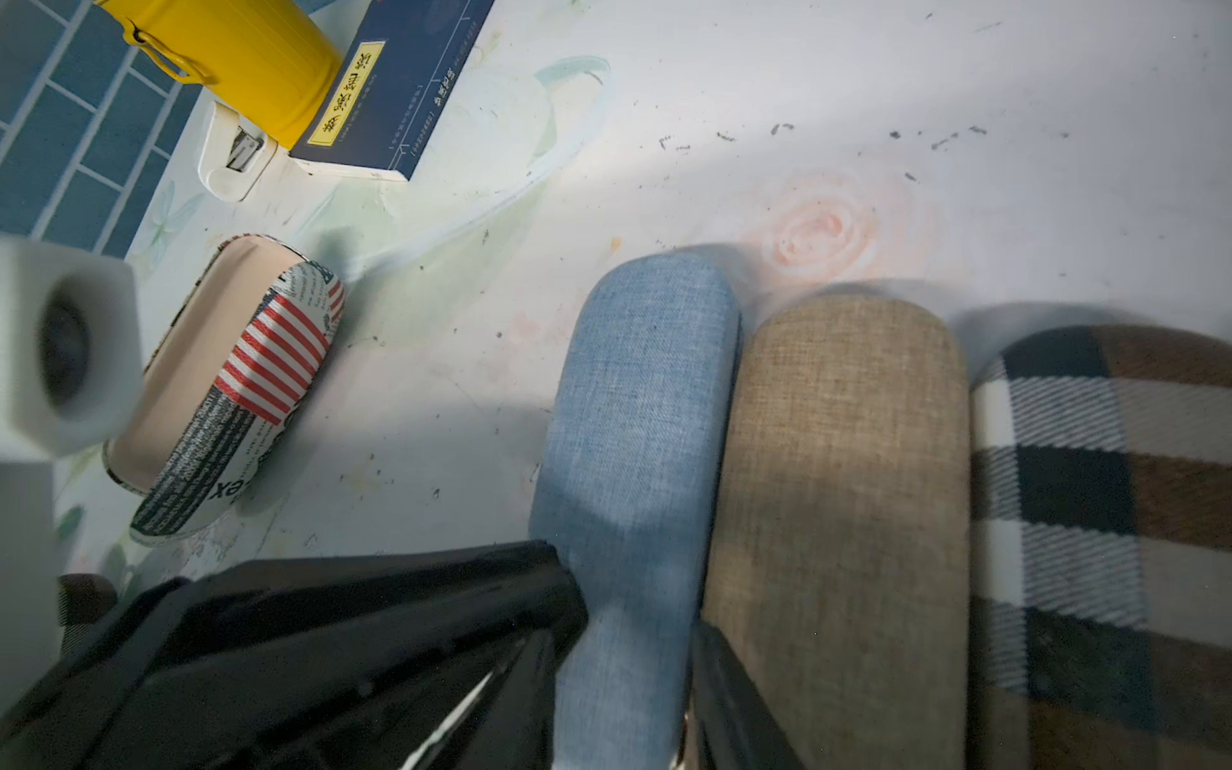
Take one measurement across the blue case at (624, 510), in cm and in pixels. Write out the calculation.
Actual size ≈ 5.9 cm
Edges: (533, 496), (710, 524)
Size in pixels = √((710 - 533)² + (524 - 496)²) = 179 px
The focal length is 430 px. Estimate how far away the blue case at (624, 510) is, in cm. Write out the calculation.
Distance from the camera = focal length · actual size / size in pixels = 430 · 5.9 / 179 = 14.2 cm
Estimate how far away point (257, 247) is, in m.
0.259
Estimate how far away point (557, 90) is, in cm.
26.3
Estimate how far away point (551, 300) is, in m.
0.219
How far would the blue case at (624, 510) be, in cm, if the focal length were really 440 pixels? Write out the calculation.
Distance from the camera = focal length · actual size / size in pixels = 440 · 5.9 / 179 = 14.5 cm
